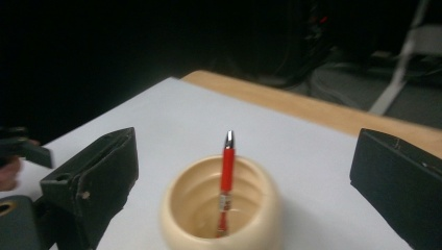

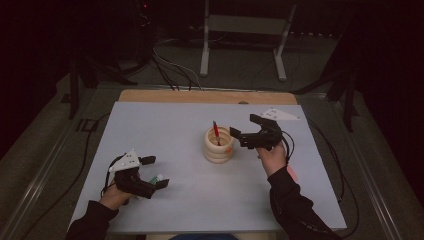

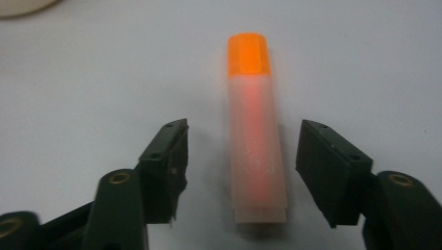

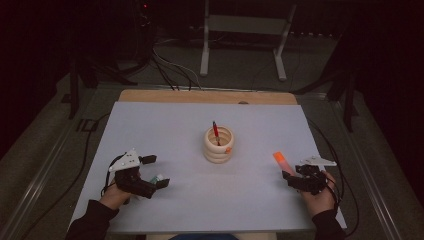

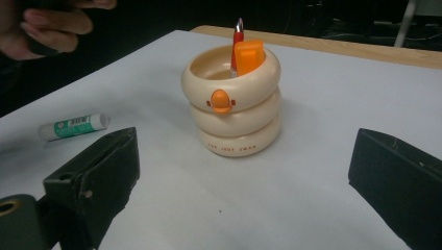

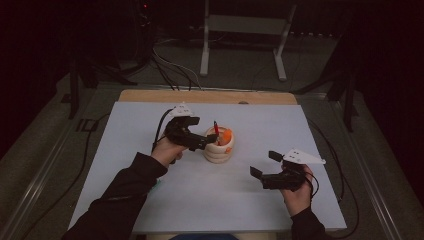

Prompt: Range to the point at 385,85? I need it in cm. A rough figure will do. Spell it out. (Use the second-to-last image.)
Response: thirty-one centimetres

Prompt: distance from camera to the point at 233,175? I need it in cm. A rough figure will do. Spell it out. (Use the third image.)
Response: eleven centimetres

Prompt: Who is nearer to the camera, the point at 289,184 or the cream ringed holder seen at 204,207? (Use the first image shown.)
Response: the cream ringed holder seen at 204,207

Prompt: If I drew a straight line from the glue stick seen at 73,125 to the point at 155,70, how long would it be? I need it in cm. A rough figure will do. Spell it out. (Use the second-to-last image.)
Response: twenty centimetres

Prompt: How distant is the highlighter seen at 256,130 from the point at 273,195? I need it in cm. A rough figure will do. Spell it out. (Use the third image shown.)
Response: three centimetres

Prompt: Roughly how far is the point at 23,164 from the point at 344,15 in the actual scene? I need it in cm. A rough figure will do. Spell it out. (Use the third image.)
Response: twenty-four centimetres

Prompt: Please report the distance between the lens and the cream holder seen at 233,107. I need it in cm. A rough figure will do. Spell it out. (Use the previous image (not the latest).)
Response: twenty centimetres

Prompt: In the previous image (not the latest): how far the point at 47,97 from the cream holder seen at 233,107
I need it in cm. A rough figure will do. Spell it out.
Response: forty-six centimetres

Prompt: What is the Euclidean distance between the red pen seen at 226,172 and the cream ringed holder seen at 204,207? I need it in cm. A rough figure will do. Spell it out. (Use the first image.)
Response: seven centimetres

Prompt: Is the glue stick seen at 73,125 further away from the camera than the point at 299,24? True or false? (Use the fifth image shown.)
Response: false

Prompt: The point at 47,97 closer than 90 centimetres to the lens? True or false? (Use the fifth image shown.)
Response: true

